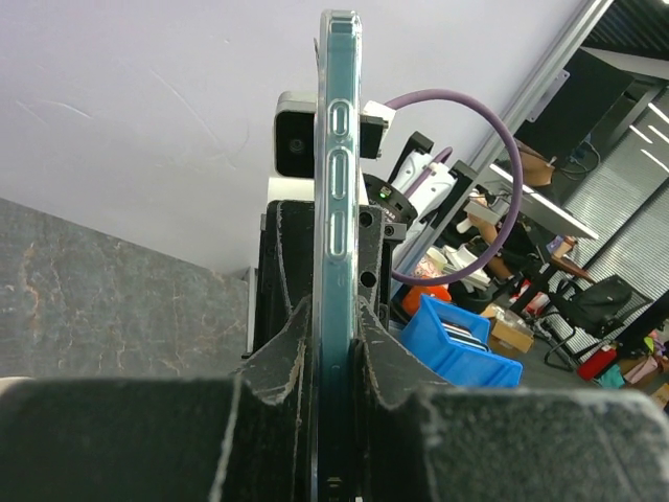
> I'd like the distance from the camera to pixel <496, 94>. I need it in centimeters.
73.0 centimeters.
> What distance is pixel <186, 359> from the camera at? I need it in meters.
0.566 meters.
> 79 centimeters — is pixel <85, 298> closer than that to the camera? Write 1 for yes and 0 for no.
1
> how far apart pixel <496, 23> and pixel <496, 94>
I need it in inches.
4.5 inches.
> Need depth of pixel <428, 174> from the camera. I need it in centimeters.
46.0 centimeters.
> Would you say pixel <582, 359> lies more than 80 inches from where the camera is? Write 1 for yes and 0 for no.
1
